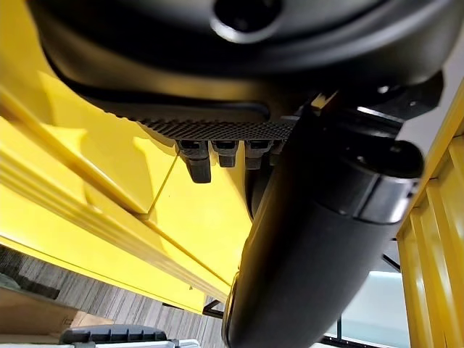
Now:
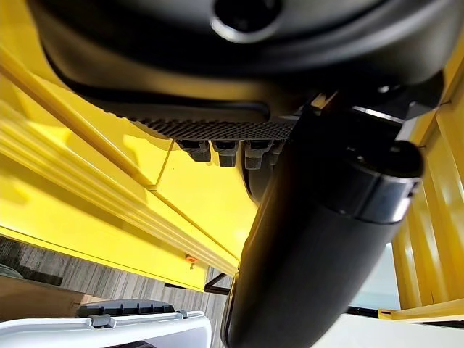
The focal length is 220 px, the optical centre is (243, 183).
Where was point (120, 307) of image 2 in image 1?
[108, 332]
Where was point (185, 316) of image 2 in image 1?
[176, 345]
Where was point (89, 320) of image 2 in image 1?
[72, 346]
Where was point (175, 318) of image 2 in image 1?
[165, 347]
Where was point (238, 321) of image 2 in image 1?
on the gripper
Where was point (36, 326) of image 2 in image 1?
out of view
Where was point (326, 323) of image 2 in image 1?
on the gripper
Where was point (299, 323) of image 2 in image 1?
on the gripper
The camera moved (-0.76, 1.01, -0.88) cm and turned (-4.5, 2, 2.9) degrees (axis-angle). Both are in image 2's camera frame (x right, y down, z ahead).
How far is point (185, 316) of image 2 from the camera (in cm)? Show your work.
Same point in image 1: (176, 345)
Lens distortion: small
With the camera's turn undone = (176, 345) rotated by (4.5, -2, -2.9) degrees = (179, 324)
Disparity in y = 324 - 316 = 8 px, too small to triangulate
Depth ~ 35.6 cm
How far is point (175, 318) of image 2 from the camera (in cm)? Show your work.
Same point in image 1: (165, 347)
Lens distortion: small
With the camera's turn undone = (165, 347) rotated by (4.5, -2, -2.9) degrees = (168, 327)
Disparity in y = 327 - 318 = 9 px, too small to triangulate
Depth ~ 33.1 cm
